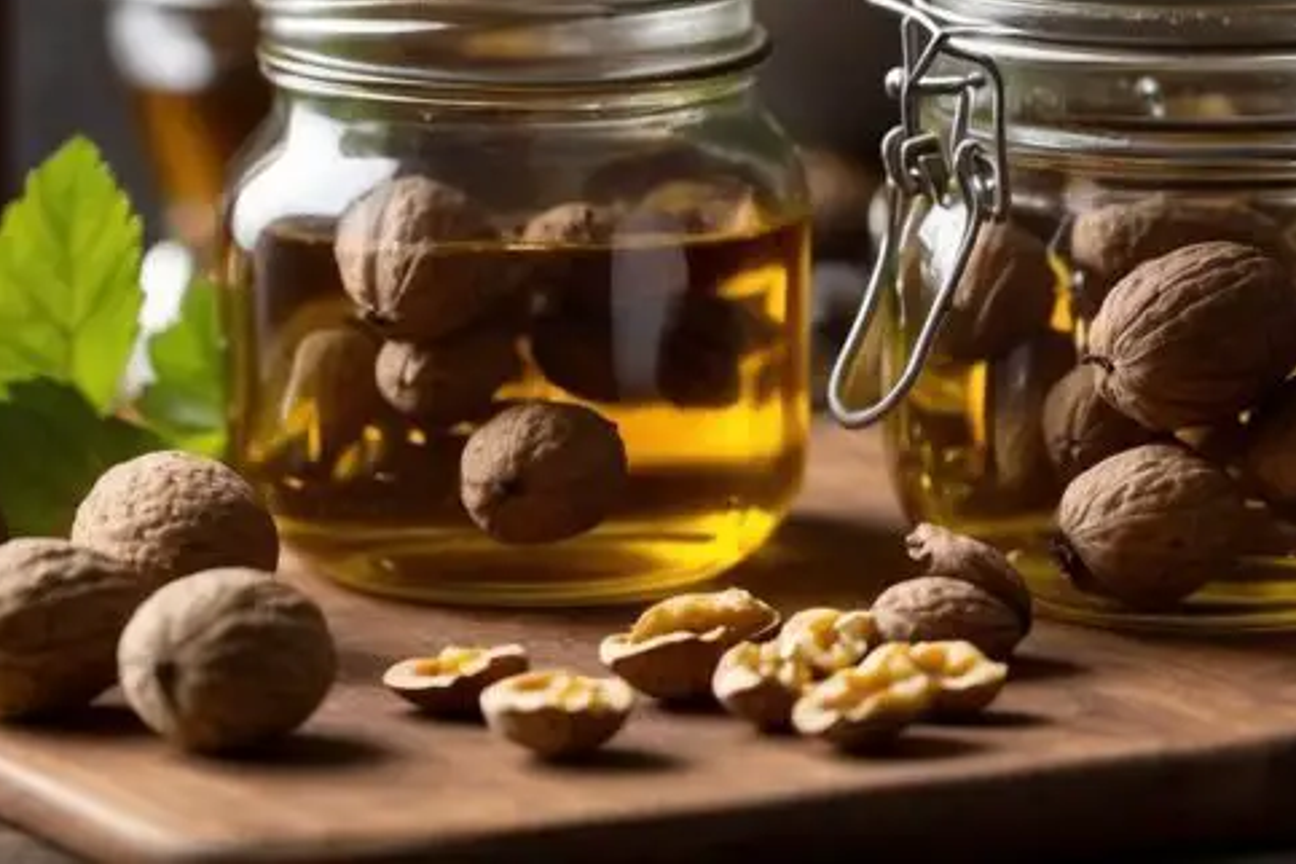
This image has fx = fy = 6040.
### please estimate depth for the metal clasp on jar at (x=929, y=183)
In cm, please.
97.2 cm.

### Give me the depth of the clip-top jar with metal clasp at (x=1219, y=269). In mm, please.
925 mm.

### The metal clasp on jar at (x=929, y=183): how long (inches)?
2.5 in.

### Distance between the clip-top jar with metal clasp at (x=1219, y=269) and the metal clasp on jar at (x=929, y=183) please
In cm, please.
6.4 cm.

